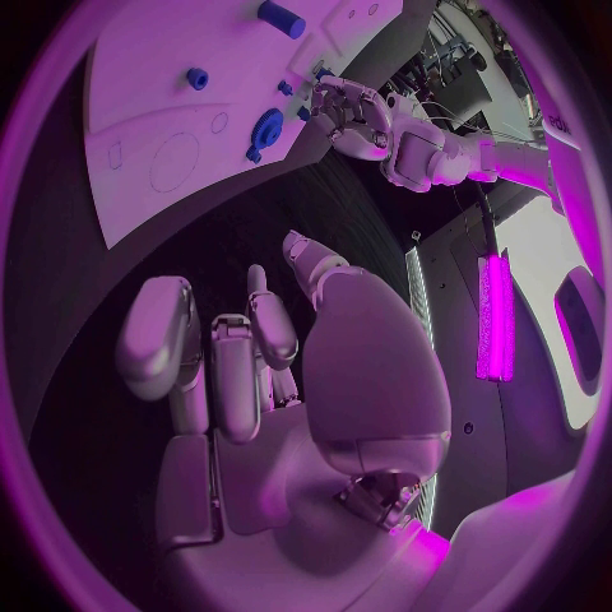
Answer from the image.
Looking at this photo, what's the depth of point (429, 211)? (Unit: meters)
about 1.99 m

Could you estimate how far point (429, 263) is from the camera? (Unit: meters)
about 1.96 m

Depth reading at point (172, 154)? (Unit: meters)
about 0.12 m

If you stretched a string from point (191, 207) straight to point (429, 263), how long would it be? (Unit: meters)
about 2.62 m

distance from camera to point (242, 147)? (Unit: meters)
about 0.21 m

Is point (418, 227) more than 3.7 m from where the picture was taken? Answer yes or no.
no

